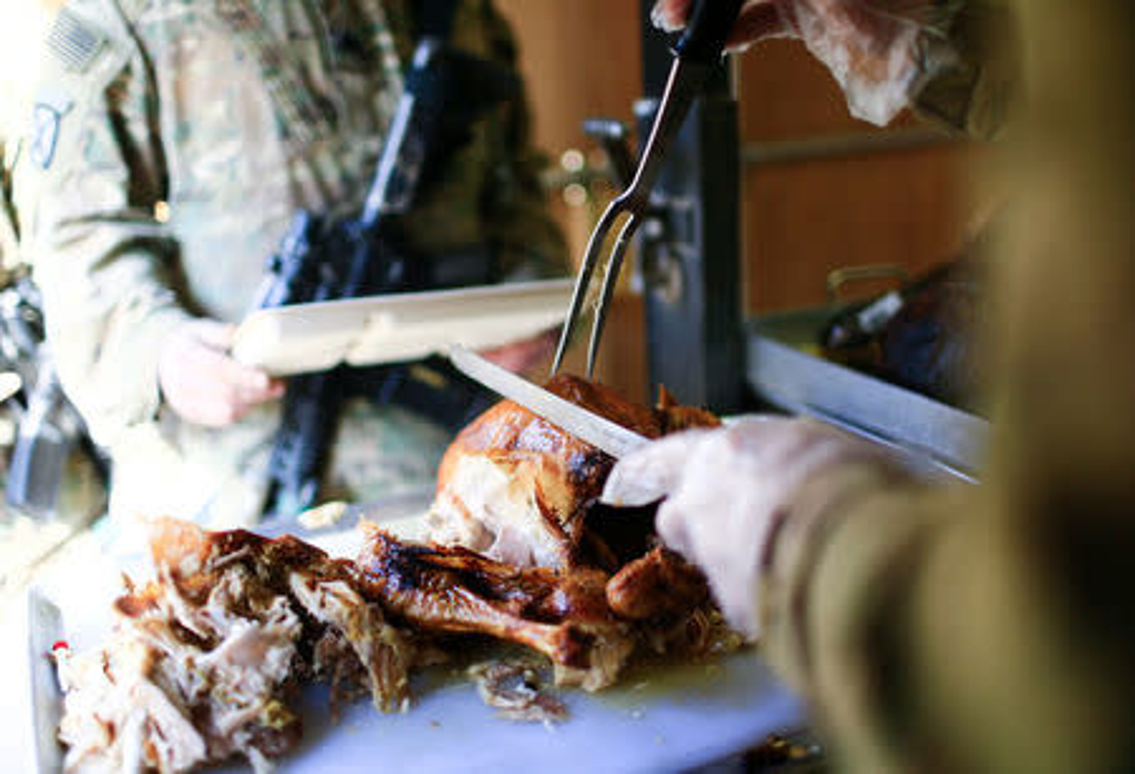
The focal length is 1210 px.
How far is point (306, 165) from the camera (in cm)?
132.8
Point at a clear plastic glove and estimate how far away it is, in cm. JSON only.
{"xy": [735, 495], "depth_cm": 69.1}
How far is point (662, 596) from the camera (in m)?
0.883
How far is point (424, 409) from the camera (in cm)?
135.4
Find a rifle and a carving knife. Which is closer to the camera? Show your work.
Rifle: at (374, 253), depth: about 131.7 cm
Carving knife: at (548, 404), depth: about 91.8 cm
Comparison: 91.8 < 131.7
Answer: carving knife
